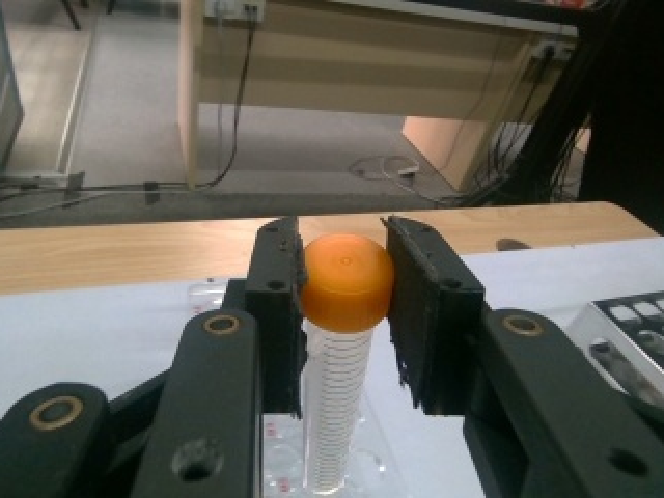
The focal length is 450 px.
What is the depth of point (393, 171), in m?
2.041
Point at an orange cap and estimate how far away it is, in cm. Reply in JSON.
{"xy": [347, 291], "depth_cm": 8.6}
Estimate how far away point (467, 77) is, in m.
1.583
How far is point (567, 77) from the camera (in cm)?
130.9
